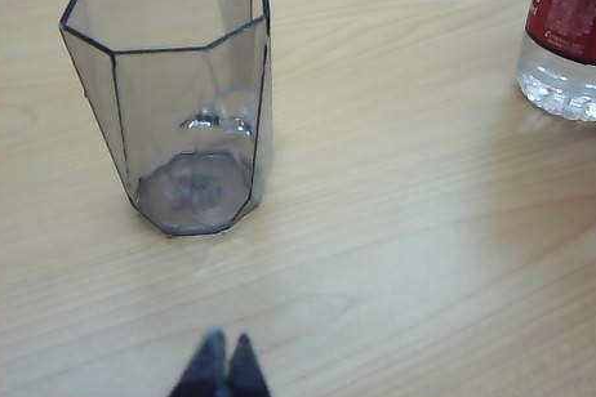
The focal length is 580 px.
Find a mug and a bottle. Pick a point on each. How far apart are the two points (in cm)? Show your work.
Mug: pixel (173, 107), depth ~ 21.4 cm
Bottle: pixel (585, 61), depth ~ 29.9 cm
Difference in the image plane ~ 19.5 cm
Depth difference = 29.9 - 21.4 = 8.5 cm
Straight-line distance = sqrt(difference in the image plane**2 + depth difference**2) = sqrt(19.5**2 + 8.5**2) = 21.3 cm
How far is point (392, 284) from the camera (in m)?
0.241
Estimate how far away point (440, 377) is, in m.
0.210
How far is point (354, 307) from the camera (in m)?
0.233
